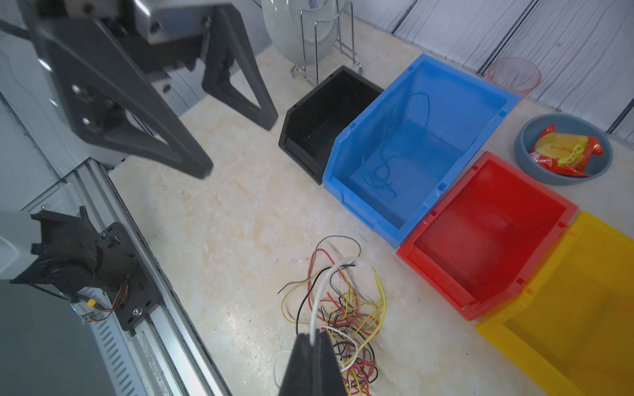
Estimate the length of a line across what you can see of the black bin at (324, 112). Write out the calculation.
Real span ≈ 18.7 cm
Opposite edges: (295, 161), (354, 72)
Span in the image = sqrt((354 - 295)^2 + (161 - 72)^2) = 107 px
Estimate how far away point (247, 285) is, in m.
0.370
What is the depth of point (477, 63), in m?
0.457
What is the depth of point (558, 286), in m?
0.303
